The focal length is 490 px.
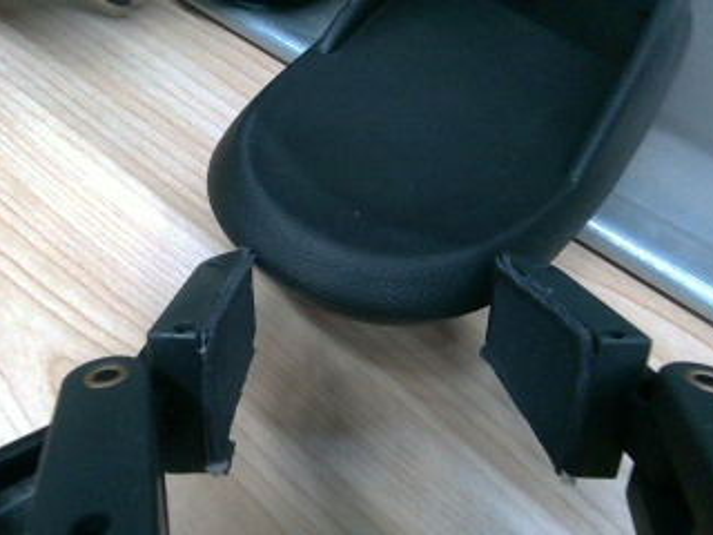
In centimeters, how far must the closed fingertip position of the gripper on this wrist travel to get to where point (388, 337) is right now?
2.7

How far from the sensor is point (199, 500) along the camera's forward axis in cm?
10.6

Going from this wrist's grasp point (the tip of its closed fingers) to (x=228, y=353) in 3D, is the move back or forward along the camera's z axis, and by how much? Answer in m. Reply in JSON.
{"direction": "back", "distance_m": 0.038}

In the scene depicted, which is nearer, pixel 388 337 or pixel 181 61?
pixel 388 337

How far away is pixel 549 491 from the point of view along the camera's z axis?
12.0 cm

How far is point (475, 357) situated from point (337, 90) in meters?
0.091

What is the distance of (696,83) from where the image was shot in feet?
0.754

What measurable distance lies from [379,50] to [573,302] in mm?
125

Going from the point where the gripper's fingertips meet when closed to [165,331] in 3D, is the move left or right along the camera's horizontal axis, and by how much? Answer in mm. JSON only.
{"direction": "left", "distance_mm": 28}

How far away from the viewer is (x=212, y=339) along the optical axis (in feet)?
0.221

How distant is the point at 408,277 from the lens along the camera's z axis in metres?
0.093

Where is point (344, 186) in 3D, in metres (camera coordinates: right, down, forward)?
(-0.003, -0.019, 0.116)

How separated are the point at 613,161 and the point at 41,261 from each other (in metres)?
0.153

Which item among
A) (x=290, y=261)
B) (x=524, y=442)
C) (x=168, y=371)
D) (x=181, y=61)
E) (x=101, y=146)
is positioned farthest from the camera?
(x=181, y=61)

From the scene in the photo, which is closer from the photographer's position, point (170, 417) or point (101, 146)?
point (170, 417)

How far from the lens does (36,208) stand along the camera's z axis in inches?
5.48

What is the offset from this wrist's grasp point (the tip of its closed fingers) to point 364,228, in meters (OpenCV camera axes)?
(0.000, -0.017, -0.012)

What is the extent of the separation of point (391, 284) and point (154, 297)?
73 millimetres

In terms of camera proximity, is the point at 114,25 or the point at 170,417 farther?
the point at 114,25

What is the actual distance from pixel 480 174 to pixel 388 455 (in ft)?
0.241

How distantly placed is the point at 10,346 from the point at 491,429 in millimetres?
125

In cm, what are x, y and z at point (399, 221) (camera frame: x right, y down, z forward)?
(0.9, -1.0, 10.5)

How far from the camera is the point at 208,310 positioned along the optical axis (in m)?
0.071

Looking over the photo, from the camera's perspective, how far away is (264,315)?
133mm

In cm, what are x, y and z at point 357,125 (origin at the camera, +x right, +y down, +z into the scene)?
(0.0, -4.1, 13.9)

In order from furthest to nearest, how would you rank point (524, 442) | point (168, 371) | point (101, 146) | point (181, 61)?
1. point (181, 61)
2. point (101, 146)
3. point (524, 442)
4. point (168, 371)

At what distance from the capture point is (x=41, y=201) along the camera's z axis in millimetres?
141
